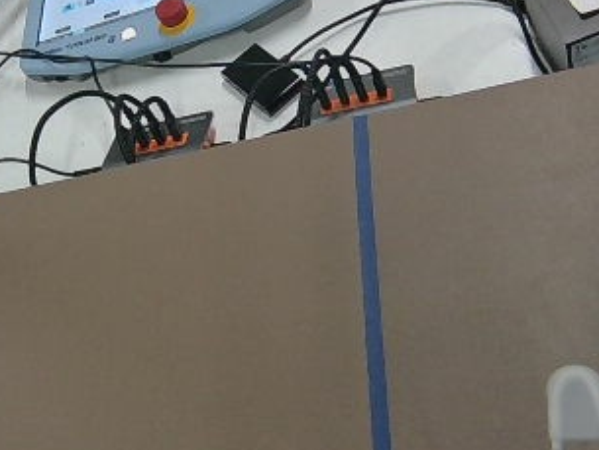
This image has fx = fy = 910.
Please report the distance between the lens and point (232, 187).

60.7 centimetres.

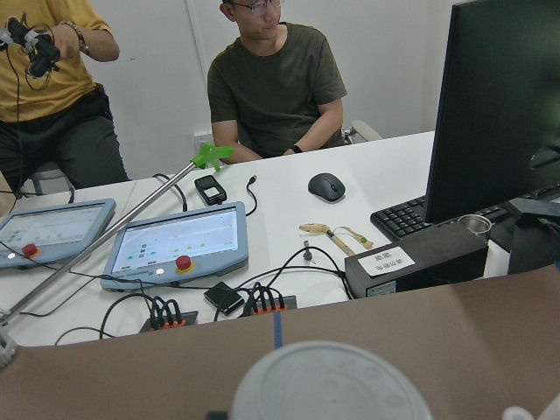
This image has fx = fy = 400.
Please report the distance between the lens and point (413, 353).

48.7 centimetres.

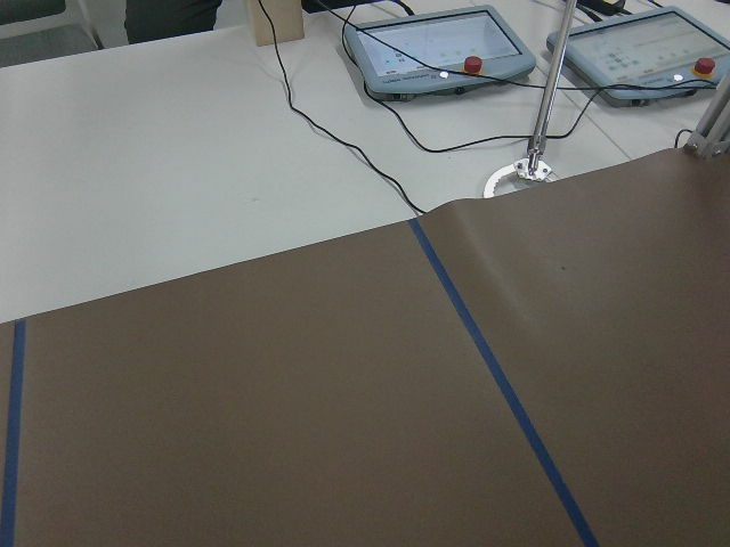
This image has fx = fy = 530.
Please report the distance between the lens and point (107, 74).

93.6 centimetres.

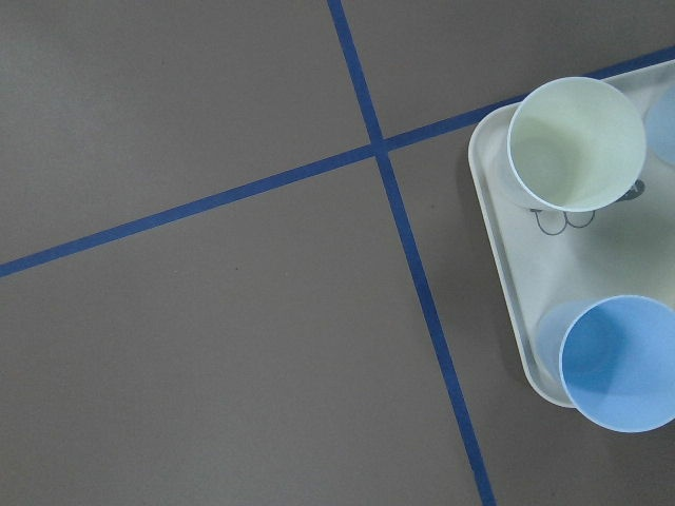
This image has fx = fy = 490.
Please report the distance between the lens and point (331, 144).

37.7 centimetres.

